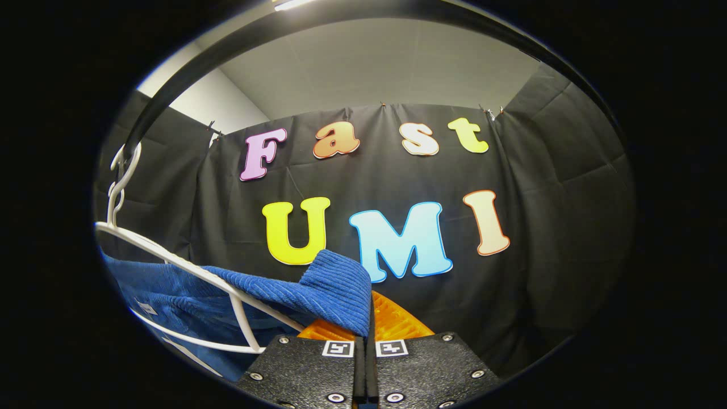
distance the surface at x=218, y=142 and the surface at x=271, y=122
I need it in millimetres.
approximately 390 millimetres
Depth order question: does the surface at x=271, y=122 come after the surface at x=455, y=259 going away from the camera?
yep
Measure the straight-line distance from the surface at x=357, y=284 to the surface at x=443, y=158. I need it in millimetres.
approximately 773 millimetres
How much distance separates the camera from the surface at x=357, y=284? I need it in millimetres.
approximately 125 millimetres
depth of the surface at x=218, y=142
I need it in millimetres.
approximately 786 millimetres
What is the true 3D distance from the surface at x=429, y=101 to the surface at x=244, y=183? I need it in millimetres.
approximately 2611 millimetres
